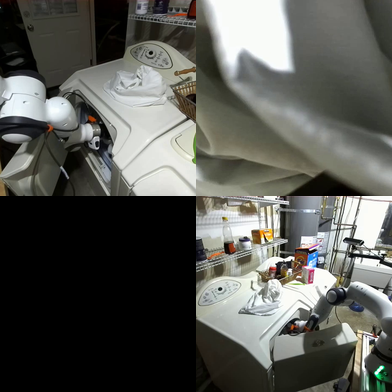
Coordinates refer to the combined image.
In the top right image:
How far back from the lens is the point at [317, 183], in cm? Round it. It's about 11cm away.
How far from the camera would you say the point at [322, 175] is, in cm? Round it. Roughly 12cm.
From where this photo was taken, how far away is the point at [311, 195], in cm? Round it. The depth is 10cm.
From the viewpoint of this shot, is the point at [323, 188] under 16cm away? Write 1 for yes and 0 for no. 1
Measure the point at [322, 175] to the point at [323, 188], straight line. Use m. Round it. Best guess: 0.01m.
